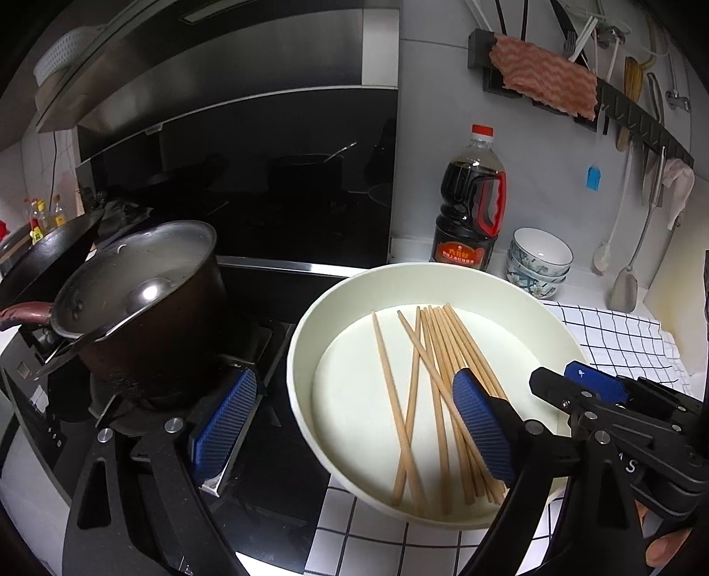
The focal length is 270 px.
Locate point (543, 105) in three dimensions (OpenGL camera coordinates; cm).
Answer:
(30.6, 31.0, -27.7)

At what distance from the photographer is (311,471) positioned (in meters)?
0.195

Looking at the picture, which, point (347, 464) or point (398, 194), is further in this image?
point (398, 194)

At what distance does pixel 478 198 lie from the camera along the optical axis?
1.081 ft

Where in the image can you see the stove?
(265, 420)

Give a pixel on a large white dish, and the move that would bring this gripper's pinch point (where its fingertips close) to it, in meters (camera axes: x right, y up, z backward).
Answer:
[309,319], offset (-0.041, 0.014, -0.113)

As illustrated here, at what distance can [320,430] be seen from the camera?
0.684ft

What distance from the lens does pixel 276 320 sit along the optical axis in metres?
0.357

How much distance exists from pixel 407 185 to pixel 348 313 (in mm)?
267

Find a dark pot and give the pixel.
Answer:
[146,301]

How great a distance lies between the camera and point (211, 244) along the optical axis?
0.684 feet

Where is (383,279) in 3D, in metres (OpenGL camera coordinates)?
(0.033, 0.020, -0.317)

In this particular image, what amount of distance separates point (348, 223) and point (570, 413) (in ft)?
1.225

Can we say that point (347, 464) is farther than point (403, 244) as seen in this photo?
No

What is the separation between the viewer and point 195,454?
0.062 m

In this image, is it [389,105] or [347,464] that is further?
[389,105]

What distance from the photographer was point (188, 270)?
0.274m

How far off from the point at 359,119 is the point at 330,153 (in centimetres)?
6.4

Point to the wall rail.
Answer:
(629, 110)

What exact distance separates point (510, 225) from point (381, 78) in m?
0.338

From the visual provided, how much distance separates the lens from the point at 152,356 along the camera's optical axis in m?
0.157
